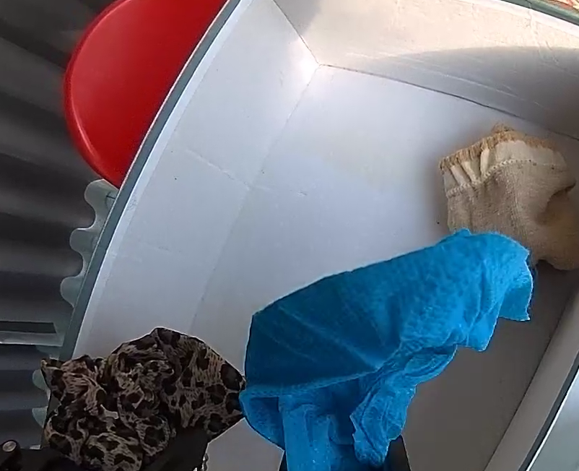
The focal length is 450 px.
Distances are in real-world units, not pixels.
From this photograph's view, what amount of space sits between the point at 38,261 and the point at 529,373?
3.693 ft

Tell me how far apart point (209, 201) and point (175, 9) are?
0.40 meters

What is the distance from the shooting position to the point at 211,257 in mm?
280

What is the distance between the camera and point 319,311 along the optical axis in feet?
0.30

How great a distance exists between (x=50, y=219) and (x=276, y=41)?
3.193 ft

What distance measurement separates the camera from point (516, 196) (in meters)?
0.17

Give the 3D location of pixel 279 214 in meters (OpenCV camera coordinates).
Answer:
(-0.007, -0.013, 0.276)

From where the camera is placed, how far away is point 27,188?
93.7 cm

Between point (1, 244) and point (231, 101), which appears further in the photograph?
point (1, 244)

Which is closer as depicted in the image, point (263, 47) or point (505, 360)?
point (505, 360)

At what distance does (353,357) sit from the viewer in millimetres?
87

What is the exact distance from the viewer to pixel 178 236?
247 mm

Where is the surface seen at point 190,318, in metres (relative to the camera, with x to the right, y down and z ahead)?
(-0.064, 0.051, 0.280)

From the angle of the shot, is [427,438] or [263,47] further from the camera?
[263,47]

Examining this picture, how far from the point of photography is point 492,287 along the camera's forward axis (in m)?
0.09

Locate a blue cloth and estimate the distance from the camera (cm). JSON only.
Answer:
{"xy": [380, 340], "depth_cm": 8.6}

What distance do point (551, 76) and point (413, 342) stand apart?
0.17 metres

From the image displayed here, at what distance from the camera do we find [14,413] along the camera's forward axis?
3.291 feet
